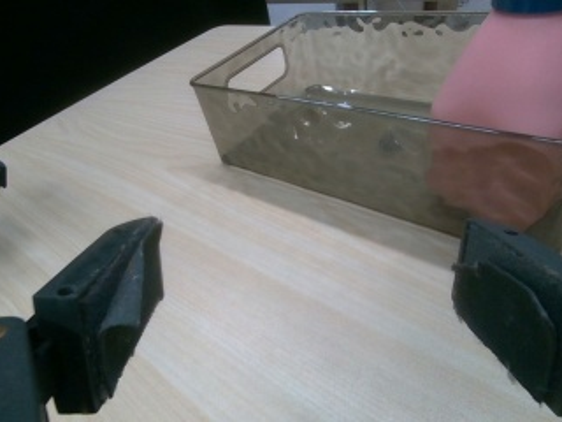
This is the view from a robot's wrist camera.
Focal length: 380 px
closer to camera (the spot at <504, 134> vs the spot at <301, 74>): the spot at <504, 134>
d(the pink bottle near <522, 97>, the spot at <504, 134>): 1.7cm
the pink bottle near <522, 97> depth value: 16.7cm
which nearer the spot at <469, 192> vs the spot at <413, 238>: the spot at <469, 192>
